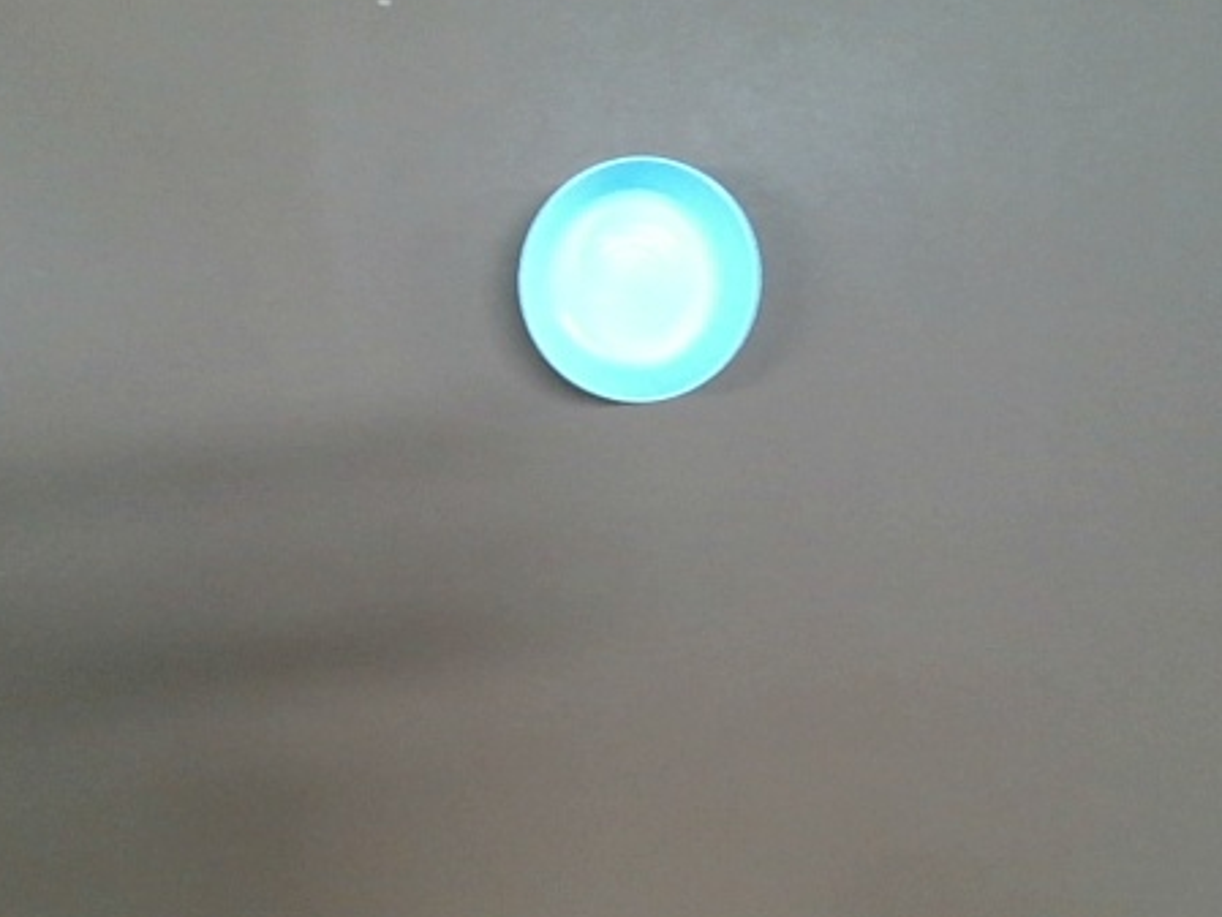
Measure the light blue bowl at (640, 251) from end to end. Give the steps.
Actual span ≈ 12.3 cm
Edges: (639, 159), (639, 401)
Apparent span = 401 - 159 = 242 px
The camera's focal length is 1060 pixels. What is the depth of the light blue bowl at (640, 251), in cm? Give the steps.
Depth = focal length * actual span / apparent span = 1060 * 12.3 / 242 = 53.9 cm
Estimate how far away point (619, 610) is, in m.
0.626
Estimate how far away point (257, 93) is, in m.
0.541
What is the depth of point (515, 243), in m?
0.566
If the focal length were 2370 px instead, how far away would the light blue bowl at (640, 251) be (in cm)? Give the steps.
Depth = focal length * actual span / apparent span = 2370 * 12.3 / 242 = 120.5 cm
